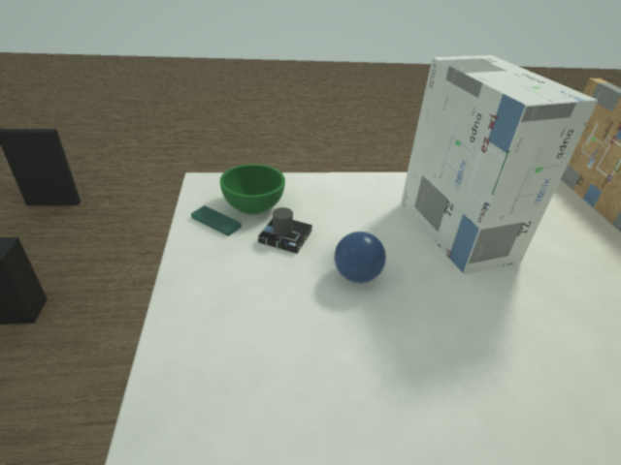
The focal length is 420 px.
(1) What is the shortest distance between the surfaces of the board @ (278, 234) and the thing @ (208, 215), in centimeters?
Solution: 4 centimeters
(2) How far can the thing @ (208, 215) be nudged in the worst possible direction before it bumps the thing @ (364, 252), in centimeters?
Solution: 16 centimeters
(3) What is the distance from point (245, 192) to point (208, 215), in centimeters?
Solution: 8 centimeters
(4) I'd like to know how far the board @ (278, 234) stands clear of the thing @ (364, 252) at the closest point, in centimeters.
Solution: 6 centimeters
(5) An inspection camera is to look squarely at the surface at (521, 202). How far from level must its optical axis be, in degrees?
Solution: 0 deg
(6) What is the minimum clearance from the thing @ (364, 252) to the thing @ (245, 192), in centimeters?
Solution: 14 centimeters
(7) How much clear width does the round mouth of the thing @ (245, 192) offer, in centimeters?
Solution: 9 centimeters
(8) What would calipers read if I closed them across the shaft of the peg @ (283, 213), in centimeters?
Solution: 3 centimeters
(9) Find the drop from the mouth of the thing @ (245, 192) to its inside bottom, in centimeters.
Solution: 4 centimeters
